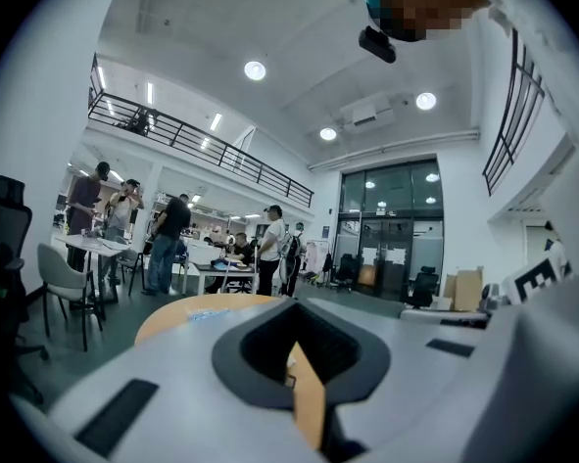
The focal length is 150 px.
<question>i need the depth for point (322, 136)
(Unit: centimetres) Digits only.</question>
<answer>398.9</answer>
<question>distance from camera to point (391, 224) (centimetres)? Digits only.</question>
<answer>380.9</answer>
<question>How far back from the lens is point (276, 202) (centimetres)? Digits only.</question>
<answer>453.4</answer>
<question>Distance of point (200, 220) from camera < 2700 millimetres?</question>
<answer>No.</answer>
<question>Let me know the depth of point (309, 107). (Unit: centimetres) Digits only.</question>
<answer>368.5</answer>
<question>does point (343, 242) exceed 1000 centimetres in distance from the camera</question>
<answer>No.</answer>
